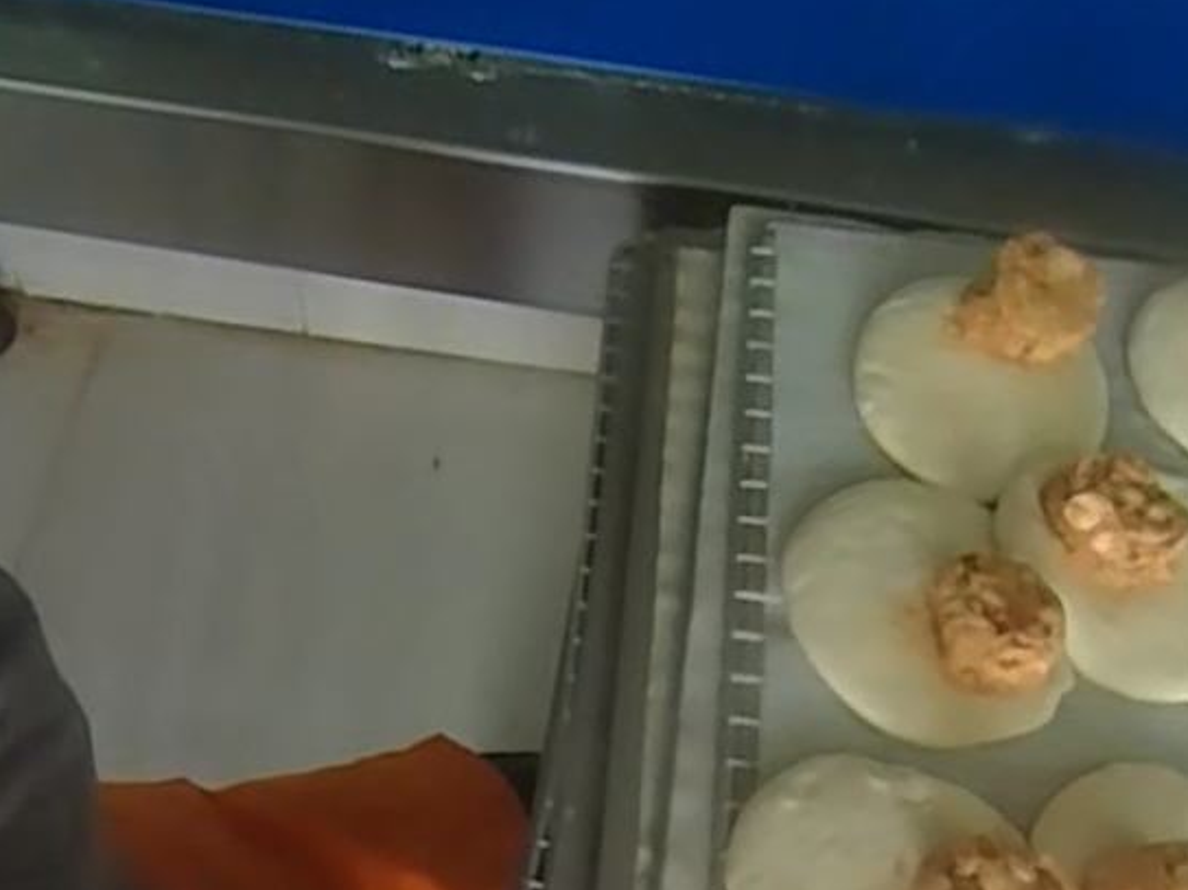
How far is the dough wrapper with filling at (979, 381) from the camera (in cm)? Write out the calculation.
Edge pixels: (998, 249), (996, 497)
True size ≈ 8.3 cm
Size in pixels = √((998 - 996)² + (497 - 249)²) = 248 px
Focal length ≈ 1360 px
Depth = focal length · true size / size in pixels = 1360 · 8.3 / 248 = 45.5 cm
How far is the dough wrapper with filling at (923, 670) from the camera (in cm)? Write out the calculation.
Edge pixels: (785, 610), (1062, 610)
True size ≈ 8.5 cm
Size in pixels = 1062 - 785 = 277 px
Depth = focal length · true size / size in pixels = 1360 · 8.5 / 277 = 41.7 cm
